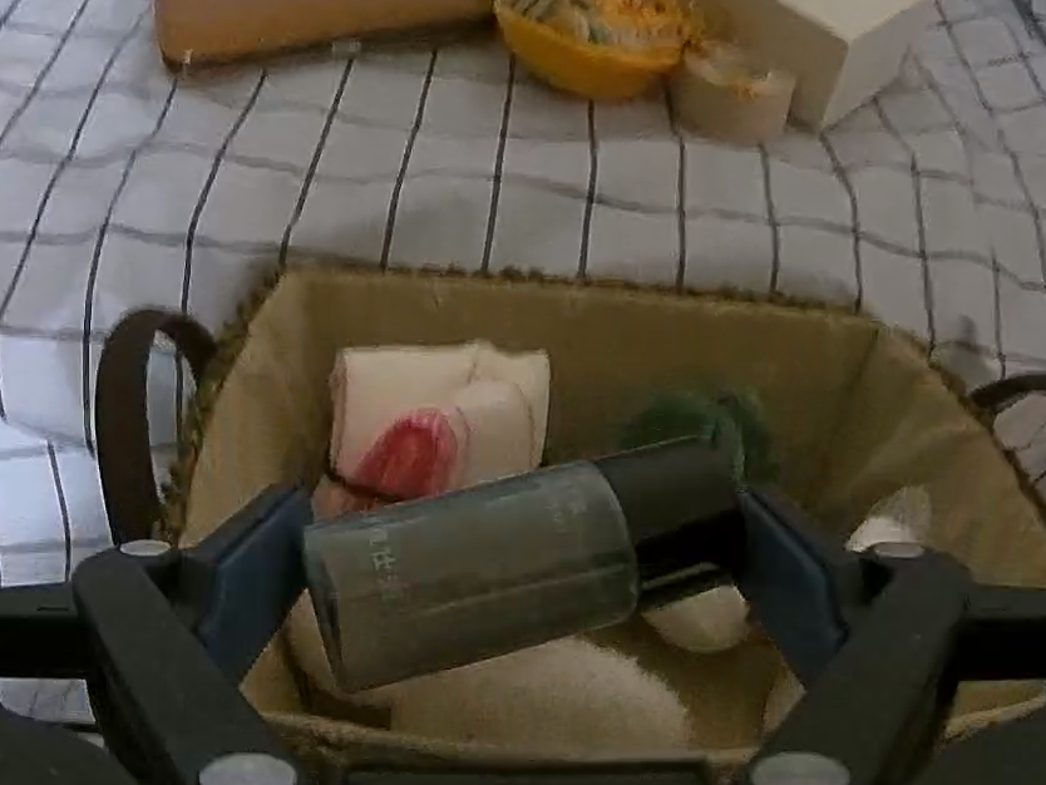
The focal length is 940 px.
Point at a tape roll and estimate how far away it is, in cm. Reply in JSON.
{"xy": [731, 98], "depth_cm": 36.4}
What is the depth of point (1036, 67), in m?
0.441
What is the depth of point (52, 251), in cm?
30.3
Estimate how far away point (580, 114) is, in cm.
38.1
